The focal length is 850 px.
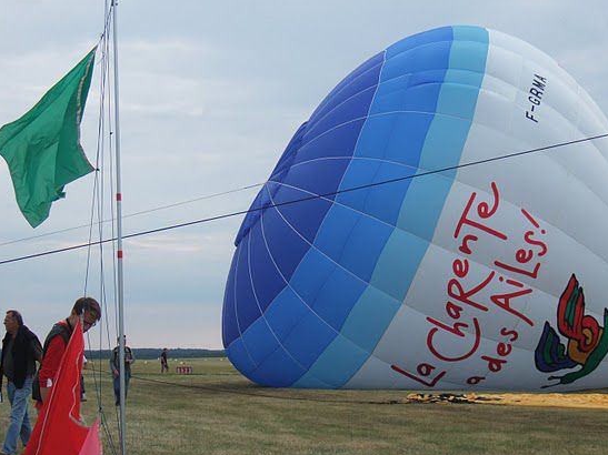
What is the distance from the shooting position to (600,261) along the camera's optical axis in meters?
14.6

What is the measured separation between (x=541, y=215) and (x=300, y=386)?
527 cm

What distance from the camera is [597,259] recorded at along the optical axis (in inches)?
574

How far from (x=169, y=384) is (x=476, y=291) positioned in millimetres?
9618

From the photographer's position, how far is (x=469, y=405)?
13.7m

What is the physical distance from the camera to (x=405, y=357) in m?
14.2

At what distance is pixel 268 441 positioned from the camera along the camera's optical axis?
31.8ft

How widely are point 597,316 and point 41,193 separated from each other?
10.5m

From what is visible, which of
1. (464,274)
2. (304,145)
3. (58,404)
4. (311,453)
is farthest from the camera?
(304,145)

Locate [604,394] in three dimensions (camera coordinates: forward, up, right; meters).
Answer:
(14.70, -2.90, 5.21)

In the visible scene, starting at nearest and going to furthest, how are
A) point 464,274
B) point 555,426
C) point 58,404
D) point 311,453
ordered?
point 58,404
point 311,453
point 555,426
point 464,274

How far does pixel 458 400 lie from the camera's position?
558 inches

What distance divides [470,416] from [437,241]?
2982 millimetres

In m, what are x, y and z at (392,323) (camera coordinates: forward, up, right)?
(14.06, -1.60, 1.48)

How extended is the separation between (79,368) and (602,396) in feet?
33.9

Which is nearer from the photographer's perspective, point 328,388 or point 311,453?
point 311,453

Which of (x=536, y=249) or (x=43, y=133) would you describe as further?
(x=536, y=249)

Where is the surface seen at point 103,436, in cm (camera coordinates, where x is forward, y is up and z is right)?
(999, -248, -237)

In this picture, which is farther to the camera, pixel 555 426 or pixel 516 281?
pixel 516 281

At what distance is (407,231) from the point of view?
1398 cm

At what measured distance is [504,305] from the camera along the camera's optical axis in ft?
45.3

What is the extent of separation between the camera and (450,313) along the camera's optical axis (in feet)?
45.5

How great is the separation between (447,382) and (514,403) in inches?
45.3
